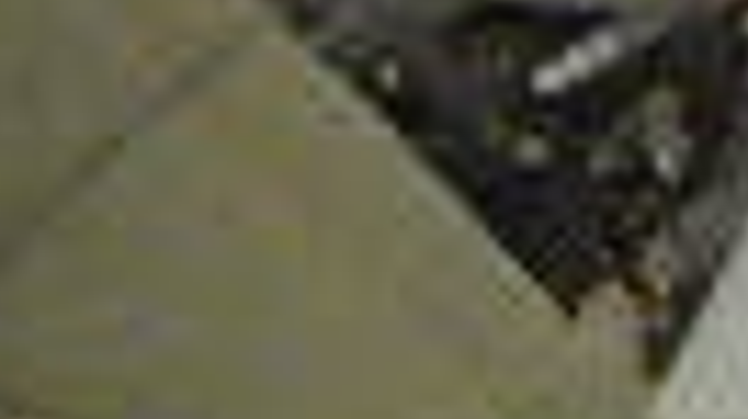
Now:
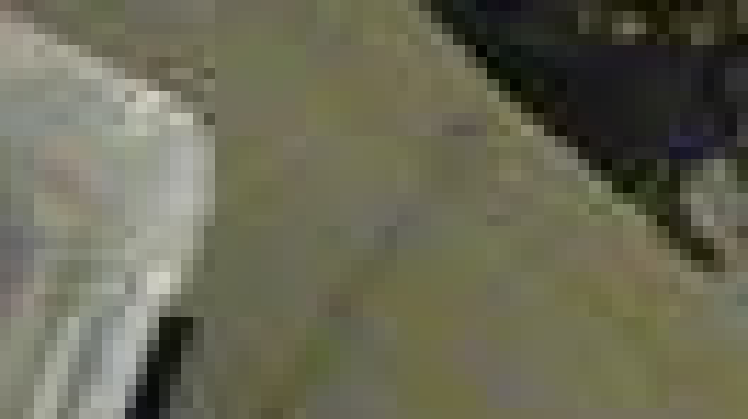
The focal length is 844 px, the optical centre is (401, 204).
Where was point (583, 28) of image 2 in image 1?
[486, 144]
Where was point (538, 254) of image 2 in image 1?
[307, 196]
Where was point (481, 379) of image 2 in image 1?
[213, 327]
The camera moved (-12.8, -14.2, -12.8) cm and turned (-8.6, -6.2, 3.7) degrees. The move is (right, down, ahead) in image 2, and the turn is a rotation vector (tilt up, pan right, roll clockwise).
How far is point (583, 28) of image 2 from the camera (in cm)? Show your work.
In image 1: (486, 144)
Lens distortion: small
Without the rotation = (486, 144) rotated by (8.6, 6.2, -3.7) degrees = (574, 3)
Shift in y = 3 - 28 = -25 px
Pixels from centre = 3 - 204 = -201 px
Depth = (focal length * move down - pixels from centre * move ahead) / shift = (844 * (-14.2) - (-201) * (-12.8)) / (-25) = (-11984.8 - 2572.8) / (-25) = -14557.6 / (-25) = 582.3 cm
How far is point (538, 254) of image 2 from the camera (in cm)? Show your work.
In image 1: (307, 196)
Lens distortion: small
Without the rotation = (307, 196) rotated by (8.6, 6.2, -3.7) degrees = (394, 72)
Shift in y = 72 - 254 = -182 px
Pixels from centre = 72 - 204 = -132 px
Depth = (focal length * move down - pixels from centre * move ahead) / shift = (844 * (-14.2) - (-132) * (-12.8)) / (-182) = (-11984.8 - 1689.6) / (-182) = -13674.4 / (-182) = 75.1 cm
